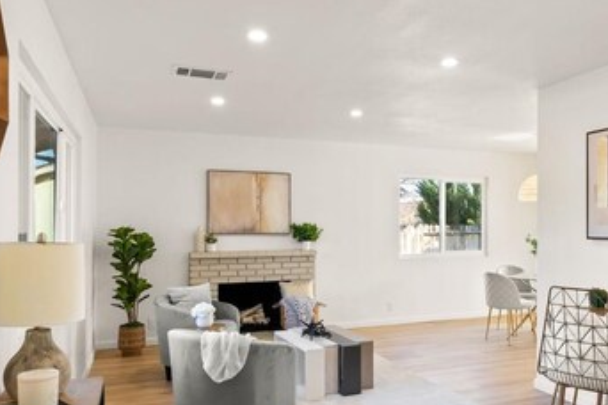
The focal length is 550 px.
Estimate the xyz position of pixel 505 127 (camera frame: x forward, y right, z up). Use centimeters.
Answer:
(622, 235, 87)

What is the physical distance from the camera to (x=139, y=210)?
21.8 ft

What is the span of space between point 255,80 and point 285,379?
2348 millimetres

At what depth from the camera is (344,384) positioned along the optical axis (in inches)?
173

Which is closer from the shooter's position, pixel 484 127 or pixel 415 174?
pixel 484 127

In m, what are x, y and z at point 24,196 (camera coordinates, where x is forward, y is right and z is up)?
(2.81, -1.35, 0.02)

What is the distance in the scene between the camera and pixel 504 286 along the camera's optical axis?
244 inches

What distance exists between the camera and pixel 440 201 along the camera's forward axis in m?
8.04

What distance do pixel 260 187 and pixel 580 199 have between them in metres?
3.98

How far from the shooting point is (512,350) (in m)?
5.73

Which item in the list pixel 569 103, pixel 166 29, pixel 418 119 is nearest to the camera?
pixel 166 29

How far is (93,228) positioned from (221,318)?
174cm

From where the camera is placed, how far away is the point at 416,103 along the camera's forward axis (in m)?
5.20

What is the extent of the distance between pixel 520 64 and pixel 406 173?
3919mm

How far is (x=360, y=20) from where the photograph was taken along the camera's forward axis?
3189mm

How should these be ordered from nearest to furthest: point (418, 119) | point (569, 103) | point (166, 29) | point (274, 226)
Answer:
point (166, 29) → point (569, 103) → point (418, 119) → point (274, 226)

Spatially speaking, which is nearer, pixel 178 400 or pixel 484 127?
pixel 178 400

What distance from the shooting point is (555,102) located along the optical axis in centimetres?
438

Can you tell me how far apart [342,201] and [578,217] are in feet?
12.2

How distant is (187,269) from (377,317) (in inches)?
105

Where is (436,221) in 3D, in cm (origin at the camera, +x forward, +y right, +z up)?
(801, 198, -28)

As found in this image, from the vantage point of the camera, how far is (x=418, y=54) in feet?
12.3

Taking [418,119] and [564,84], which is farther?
[418,119]
